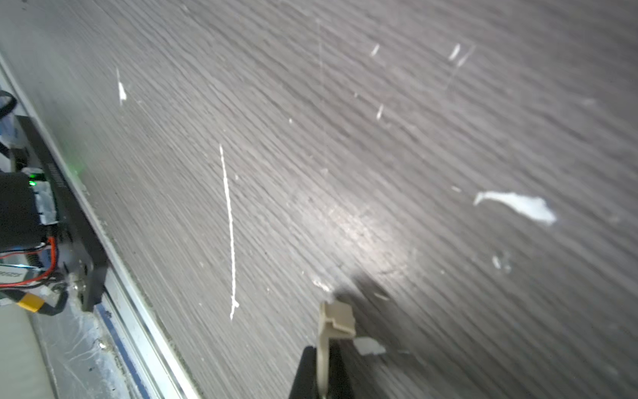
Between the thin beige cover seen at (334, 318) and the spot at pixel (35, 160), which is at greater depth?

The spot at pixel (35, 160)

how far away is the spot at pixel (435, 91) from the camera in this shot
(Unit: cm)

6.8 centimeters

Of the spot at pixel (343, 27) and the spot at pixel (248, 342), is the latter farther from the camera? Answer yes or no.

Yes

